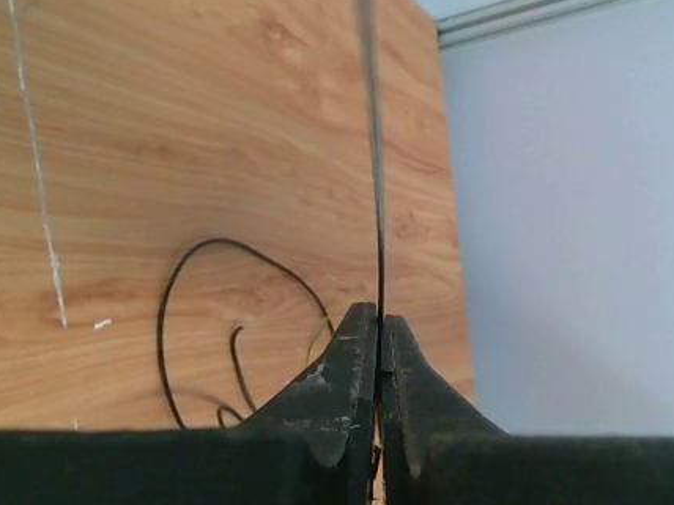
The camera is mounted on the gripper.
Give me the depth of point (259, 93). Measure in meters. 0.419 meters.
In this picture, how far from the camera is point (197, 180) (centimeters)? 35.6 centimeters.
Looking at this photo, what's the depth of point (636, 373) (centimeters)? 70.4 centimeters.
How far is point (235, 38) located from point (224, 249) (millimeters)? 142 millimeters.
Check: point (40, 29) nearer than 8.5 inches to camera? Nope.
